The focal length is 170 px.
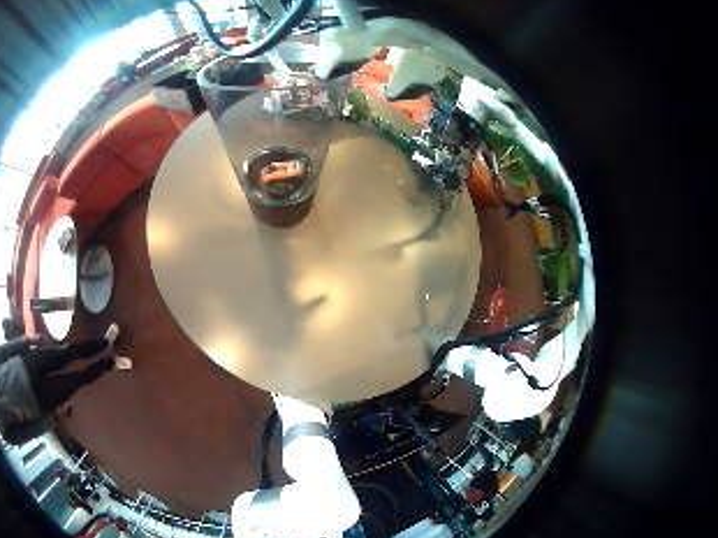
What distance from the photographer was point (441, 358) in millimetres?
397

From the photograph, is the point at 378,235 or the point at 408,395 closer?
the point at 378,235

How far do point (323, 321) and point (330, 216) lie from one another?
0.668 feet

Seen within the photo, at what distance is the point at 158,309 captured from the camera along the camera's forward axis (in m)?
0.60

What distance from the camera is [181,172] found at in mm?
221

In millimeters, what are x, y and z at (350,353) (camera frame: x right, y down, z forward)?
(-7, 165, 325)

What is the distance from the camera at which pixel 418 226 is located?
428mm

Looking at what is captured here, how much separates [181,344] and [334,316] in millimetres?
1183

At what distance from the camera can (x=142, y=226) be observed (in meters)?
0.60

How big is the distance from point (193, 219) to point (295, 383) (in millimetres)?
391

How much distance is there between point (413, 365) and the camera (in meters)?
0.38

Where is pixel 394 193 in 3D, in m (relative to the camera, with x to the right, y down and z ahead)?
(0.092, -0.175, 0.417)

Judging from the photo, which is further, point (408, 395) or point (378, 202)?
point (408, 395)

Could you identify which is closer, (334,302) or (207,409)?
(334,302)

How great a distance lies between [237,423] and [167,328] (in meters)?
0.89

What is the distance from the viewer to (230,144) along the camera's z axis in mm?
116

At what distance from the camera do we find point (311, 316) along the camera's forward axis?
30.3cm

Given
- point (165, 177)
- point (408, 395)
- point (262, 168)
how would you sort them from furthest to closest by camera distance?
point (408, 395), point (165, 177), point (262, 168)

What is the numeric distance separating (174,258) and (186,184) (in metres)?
0.17

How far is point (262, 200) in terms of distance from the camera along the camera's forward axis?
0.20 m

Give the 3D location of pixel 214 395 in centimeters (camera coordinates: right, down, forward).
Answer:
(-90.0, 85.8, 67.5)

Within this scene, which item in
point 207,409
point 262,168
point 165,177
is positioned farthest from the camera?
point 207,409

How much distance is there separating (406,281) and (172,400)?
1.64 metres
